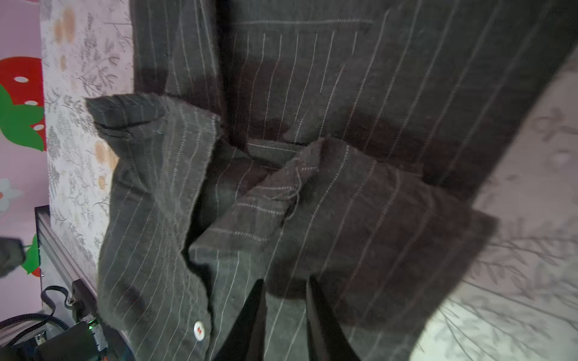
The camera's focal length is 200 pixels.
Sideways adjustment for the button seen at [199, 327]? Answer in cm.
6.1 cm to the left

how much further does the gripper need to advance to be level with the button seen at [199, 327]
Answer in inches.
0.9 in

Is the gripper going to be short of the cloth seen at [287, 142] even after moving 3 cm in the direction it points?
yes

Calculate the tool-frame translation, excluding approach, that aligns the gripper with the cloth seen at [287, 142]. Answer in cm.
0.2 cm to the right, then 5.3 cm up

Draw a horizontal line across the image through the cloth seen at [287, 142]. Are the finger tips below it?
yes

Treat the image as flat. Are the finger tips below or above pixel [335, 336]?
above

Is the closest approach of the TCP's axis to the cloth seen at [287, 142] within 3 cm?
no

